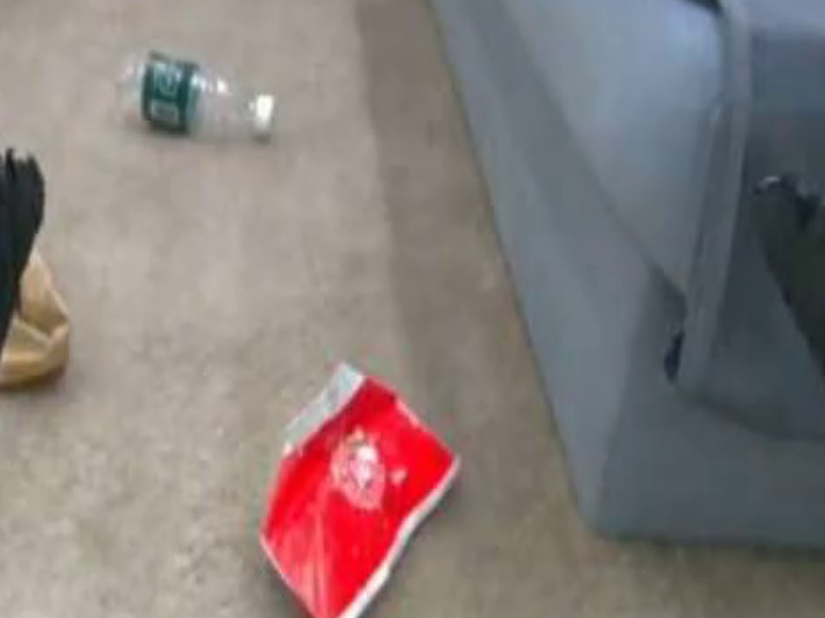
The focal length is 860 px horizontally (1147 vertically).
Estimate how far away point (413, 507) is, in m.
0.59
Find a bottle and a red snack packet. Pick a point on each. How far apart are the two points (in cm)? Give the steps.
Bottle: at (174, 96), depth ≈ 96.1 cm
Red snack packet: at (362, 477), depth ≈ 57.6 cm
Offset in the image plane ≈ 29.7 cm
Depth offset = 96.1 - 57.6 = 38.5 cm
Straight-line distance = √(offset in the image plane² + depth offset²) = √(29.7² + 38.5²) = 48.6 cm
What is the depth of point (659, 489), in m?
0.59
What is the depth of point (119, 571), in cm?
56.1
